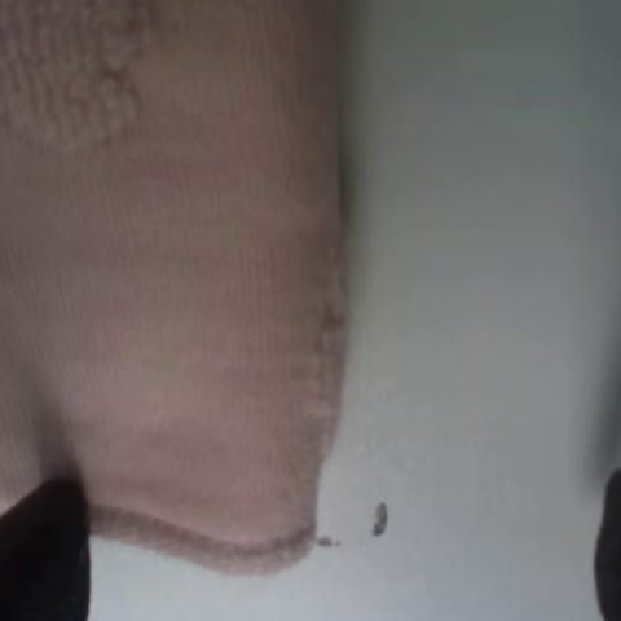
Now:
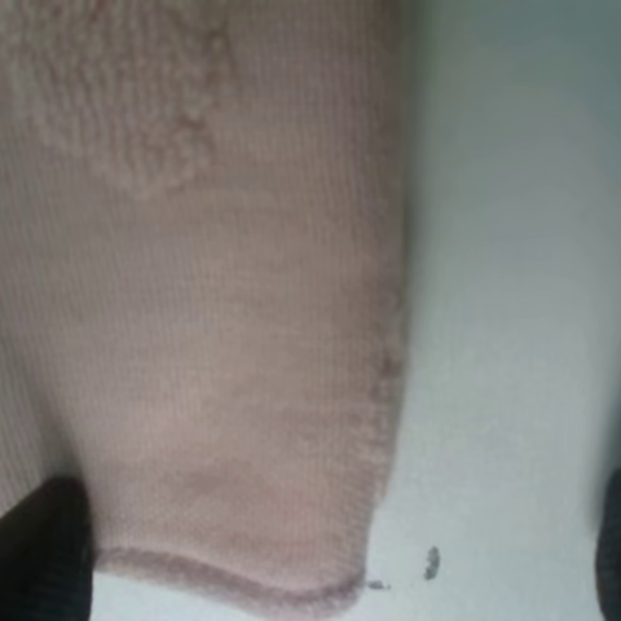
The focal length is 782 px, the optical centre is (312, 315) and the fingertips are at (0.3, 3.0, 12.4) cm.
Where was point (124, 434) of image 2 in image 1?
[66, 392]
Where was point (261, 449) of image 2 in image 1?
[206, 407]
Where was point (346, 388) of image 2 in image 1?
[288, 343]
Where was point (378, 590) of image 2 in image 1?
[327, 547]
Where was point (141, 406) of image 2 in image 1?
[80, 367]
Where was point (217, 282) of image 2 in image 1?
[151, 239]
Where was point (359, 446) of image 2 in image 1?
[303, 401]
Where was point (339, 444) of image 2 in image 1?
[284, 399]
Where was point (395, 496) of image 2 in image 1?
[342, 451]
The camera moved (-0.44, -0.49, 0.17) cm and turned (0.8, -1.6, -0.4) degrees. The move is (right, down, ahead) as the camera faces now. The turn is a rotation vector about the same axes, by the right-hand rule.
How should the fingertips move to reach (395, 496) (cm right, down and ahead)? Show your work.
In image 1: (342, 451)
Lens distortion: small
Corrected for the turn = (342, 451) rotated by (-0.8, 1.6, 0.4) degrees = (363, 463)
Disparity in y = 463 - 496 = -33 px
Pixels from centre = 463 - 315 = 148 px
Depth = (focal length · move down - pixels from centre · move ahead) / disparity = (782 · (-0.49) - 148 · 0.17) / (-33) = (-383.18 - 25.16) / (-33) = -408.34 / (-33) = 12.4 cm
Right of the camera = (x - centre x) · depth / focal length = (395 - 312) · 12.4 / 782 = 1.3 cm
Down from the camera = (y - centre y) · depth / focal length = (496 - 315) · 12.4 / 782 = 2.9 cm
From the fingertips = (right, down, depth) - fingertips = (1.3, 2.9, 12.4) - (0.3, 3.0, 12.4) = (1.0, -0.1, 0.0) cm
Would closing now pinch that exact spot? yes
